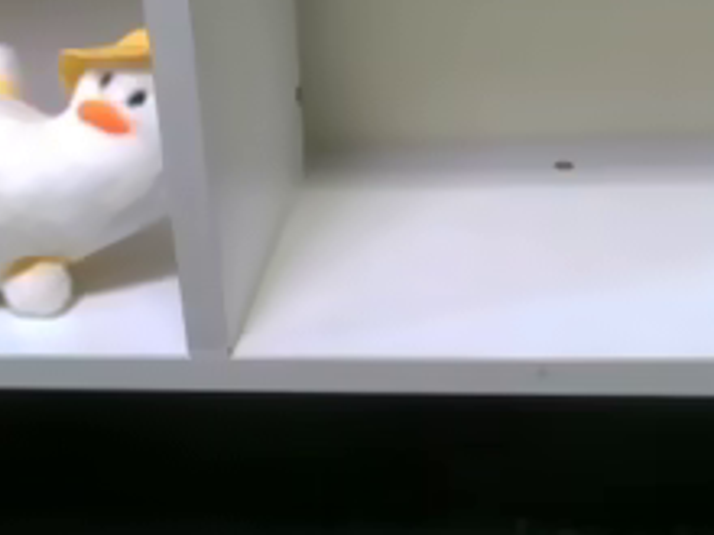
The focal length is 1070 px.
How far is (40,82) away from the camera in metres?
0.435

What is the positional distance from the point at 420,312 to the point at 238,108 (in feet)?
0.280

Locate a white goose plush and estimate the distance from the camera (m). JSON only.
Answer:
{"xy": [1, 176], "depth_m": 0.328}

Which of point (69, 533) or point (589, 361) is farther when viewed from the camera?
point (69, 533)

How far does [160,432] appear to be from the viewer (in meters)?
0.440

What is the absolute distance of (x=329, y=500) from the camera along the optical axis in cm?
39.1

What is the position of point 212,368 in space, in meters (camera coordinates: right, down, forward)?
(-0.044, 0.031, 0.319)

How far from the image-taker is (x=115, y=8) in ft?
1.434

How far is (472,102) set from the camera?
465 millimetres

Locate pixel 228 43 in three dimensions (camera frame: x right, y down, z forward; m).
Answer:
(-0.039, -0.067, 0.321)

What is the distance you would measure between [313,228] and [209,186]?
10.7 centimetres

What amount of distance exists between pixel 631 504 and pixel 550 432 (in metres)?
0.050

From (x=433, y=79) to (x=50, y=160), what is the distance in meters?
0.190

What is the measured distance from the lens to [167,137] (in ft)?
0.956

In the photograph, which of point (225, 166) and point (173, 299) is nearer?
point (225, 166)

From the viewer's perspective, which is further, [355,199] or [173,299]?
[355,199]

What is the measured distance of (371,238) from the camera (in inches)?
15.29

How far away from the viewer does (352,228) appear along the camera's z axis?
398mm
